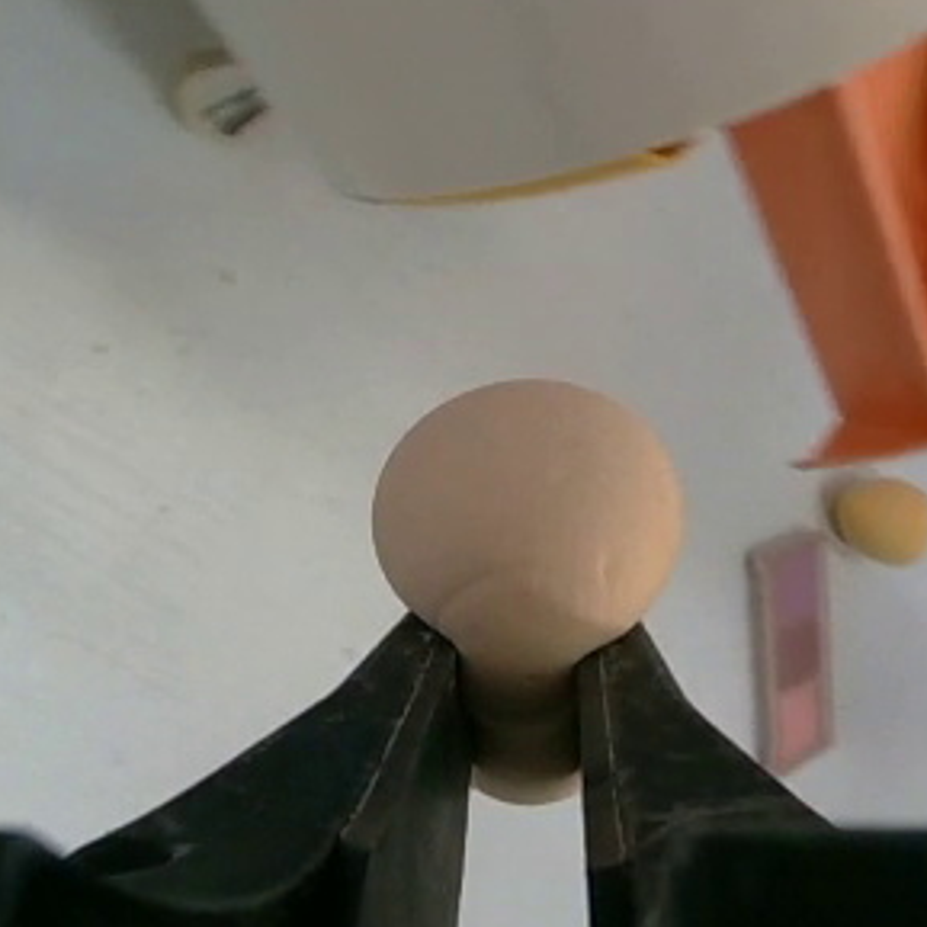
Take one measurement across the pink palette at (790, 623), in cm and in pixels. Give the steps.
Real span: about 10.6 cm
Edges: (786, 537), (797, 764)
Span in pixels = sqrt((797 - 786)^2 + (764 - 537)^2) = 227 px
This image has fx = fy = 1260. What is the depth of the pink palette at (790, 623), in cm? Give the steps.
Depth = focal length * real span / span in pixels = 1260 * 10.6 / 227 = 58.8 cm
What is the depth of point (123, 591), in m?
0.341
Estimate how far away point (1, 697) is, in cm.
31.9
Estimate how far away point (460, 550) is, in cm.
12.7
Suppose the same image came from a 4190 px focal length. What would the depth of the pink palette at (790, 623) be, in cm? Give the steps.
Depth = focal length * real span / span in pixels = 4190 * 10.6 / 227 = 195.7 cm
